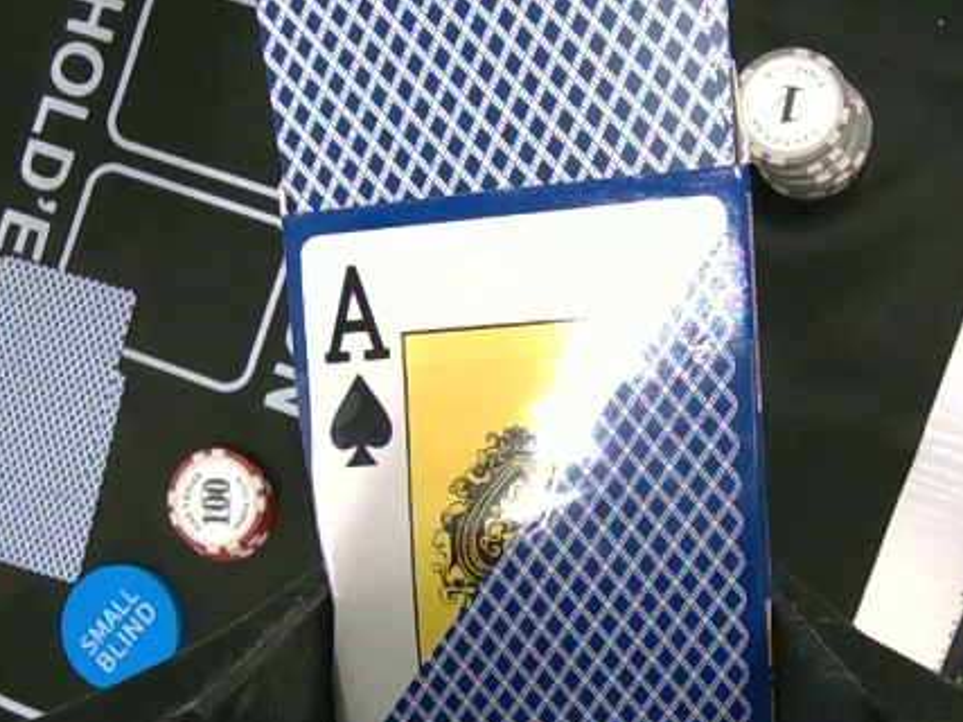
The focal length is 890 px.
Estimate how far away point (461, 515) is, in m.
0.12
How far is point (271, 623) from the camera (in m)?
0.11
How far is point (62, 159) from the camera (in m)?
0.36
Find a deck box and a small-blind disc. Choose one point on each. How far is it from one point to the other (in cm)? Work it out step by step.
Deck box: pixel (549, 580), depth ≈ 11.9 cm
Small-blind disc: pixel (109, 628), depth ≈ 34.8 cm
Difference across the image ≈ 19.3 cm
Depth difference = 34.8 − 11.9 = 22.9 cm
Total distance = √(difference across the image² + depth difference²) = √(19.3² + 22.9²) = 29.9 cm
